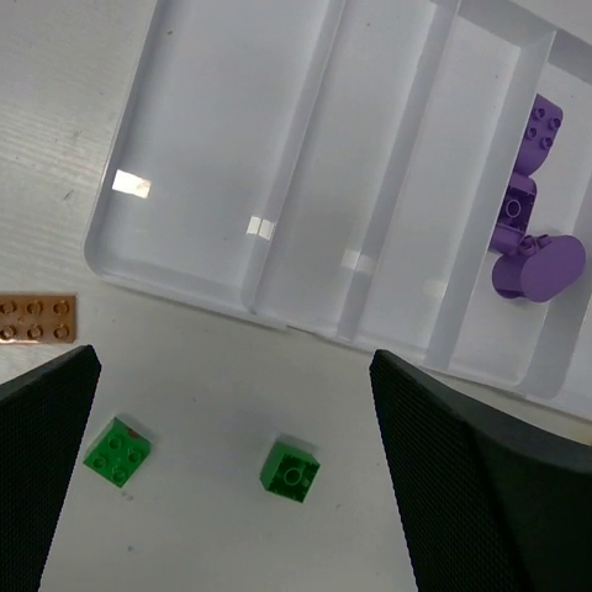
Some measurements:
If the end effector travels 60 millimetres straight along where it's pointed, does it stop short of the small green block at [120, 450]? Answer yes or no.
No

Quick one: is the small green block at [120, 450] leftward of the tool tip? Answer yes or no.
Yes

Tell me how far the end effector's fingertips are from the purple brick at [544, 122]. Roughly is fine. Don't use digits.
Three hundred forty-seven millimetres

